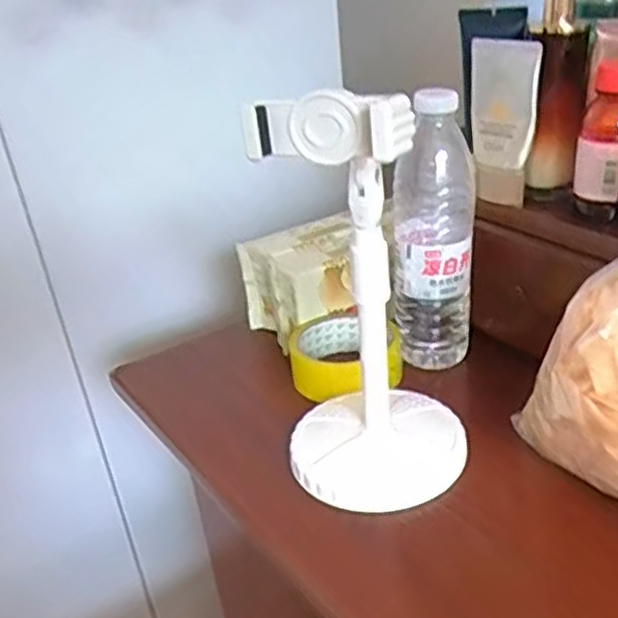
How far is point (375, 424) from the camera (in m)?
0.396
